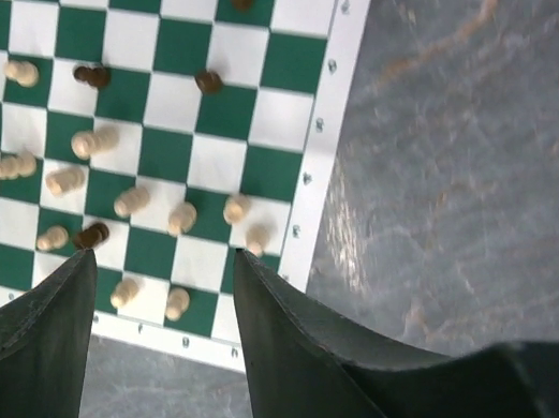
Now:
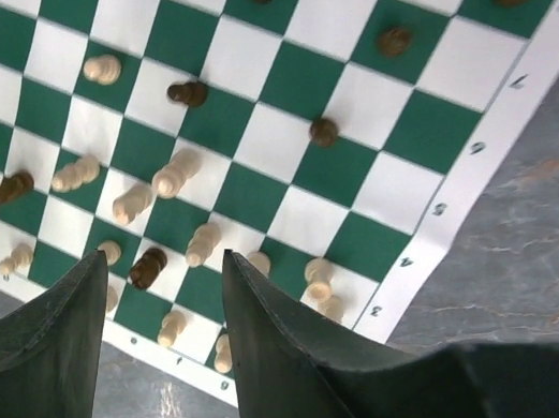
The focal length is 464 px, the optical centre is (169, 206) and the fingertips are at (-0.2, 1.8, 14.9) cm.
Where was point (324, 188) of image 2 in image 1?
[222, 129]
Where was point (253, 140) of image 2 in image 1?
[156, 105]
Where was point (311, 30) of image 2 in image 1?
[179, 5]
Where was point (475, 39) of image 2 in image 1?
out of view
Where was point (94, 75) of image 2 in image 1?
[18, 81]
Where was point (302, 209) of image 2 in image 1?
[209, 153]
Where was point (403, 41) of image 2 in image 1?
out of view
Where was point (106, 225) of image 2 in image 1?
[51, 212]
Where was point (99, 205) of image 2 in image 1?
[41, 195]
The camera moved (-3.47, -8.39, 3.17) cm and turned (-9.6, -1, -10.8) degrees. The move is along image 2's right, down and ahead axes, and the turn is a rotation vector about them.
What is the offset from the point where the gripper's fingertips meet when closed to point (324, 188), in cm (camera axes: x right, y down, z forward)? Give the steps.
Same point in image 1: (222, 129)
Lens distortion: small
With the camera's turn undone = (222, 129) rotated by (9.6, 1, 10.8) degrees = (254, 59)
Disparity in y = 59 − 188 = -129 px
Pixels from centre = 59 − 206 = -147 px
Depth = (focal length × move down − pixels from centre × move ahead) ÷ disparity = (464 × (-8.39) − (-147) × 3.17) ÷ (-129) = (-3892.96 − (-465.99)) ÷ (-129) = -3426.97 ÷ (-129) = 26.6 cm
Right of the camera = (x − centre x) × depth ÷ focal length = (324 − 169) × 26.6 ÷ 464 = 8.9 cm
Down from the camera = (y − centre y) × depth ÷ focal length = (188 − 206) × 26.6 ÷ 464 = -1.0 cm
Offset = (right, down, depth) − fingertips = (8.9, -1.0, 26.6) − (-0.2, 1.8, 14.9) = (9.1, -2.8, 11.7) cm
Would closing now pinch that exact spot? no
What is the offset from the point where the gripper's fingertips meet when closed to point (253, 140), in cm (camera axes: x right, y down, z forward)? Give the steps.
Same point in image 1: (156, 105)
Lens distortion: small
With the camera's turn undone = (156, 105) rotated by (9.6, 1, 10.8) degrees = (191, 20)
Disparity in y = 20 − 140 = -120 px
Pixels from centre = 20 − 206 = -186 px
Depth = (focal length × move down − pixels from centre × move ahead) ÷ disparity = (464 × (-8.39) − (-186) × 3.17) ÷ (-120) = (-3892.96 − (-589.62)) ÷ (-120) = -3303.34 ÷ (-120) = 27.5 cm
Right of the camera = (x − centre x) × depth ÷ focal length = (253 − 169) × 27.5 ÷ 464 = 5.0 cm
Down from the camera = (y − centre y) × depth ÷ focal length = (140 − 206) × 27.5 ÷ 464 = -3.9 cm
Offset = (right, down, depth) − fingertips = (5.0, -3.9, 27.5) − (-0.2, 1.8, 14.9) = (5.2, -5.7, 12.6) cm
Would closing now pinch that exact spot? no
